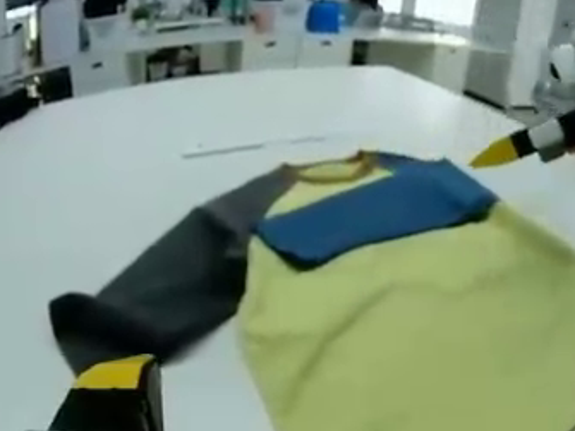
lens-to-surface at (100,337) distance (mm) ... 250
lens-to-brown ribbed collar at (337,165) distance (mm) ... 494
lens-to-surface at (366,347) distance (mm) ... 247
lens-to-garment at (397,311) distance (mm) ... 274
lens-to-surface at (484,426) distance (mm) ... 180
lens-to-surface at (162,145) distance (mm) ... 586
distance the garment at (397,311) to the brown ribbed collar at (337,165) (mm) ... 265
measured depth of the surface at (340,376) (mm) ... 229
